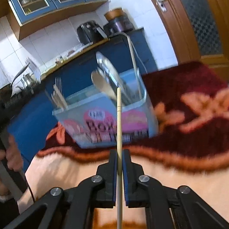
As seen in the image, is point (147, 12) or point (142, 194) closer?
point (142, 194)

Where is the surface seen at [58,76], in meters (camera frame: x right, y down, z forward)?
(-0.357, -0.244, 0.774)

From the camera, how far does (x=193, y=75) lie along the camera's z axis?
316 mm

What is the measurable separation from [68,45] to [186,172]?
1522mm

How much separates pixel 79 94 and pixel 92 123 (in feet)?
0.28

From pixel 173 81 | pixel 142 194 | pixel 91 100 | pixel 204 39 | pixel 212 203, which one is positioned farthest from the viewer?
pixel 204 39

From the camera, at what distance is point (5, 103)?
14.0 centimetres

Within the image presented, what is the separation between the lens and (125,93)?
0.794 feet

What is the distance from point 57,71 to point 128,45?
2.436 ft

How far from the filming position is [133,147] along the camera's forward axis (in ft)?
0.73

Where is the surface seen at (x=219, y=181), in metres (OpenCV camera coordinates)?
(0.123, 0.078, 0.104)

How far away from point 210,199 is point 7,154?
0.940 feet

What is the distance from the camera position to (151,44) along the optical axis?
4.507 feet

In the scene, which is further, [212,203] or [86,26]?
[86,26]

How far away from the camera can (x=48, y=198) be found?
54mm

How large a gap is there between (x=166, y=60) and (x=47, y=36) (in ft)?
4.50

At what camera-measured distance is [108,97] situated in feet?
0.64

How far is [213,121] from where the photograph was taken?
171 millimetres

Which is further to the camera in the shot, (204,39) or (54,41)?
(54,41)

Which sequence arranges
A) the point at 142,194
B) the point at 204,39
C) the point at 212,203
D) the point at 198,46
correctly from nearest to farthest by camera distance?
the point at 142,194 → the point at 212,203 → the point at 204,39 → the point at 198,46

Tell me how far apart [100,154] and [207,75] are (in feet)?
1.09

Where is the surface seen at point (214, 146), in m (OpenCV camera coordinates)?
(0.140, 0.043, 0.142)

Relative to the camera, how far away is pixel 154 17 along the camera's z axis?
3.596 ft
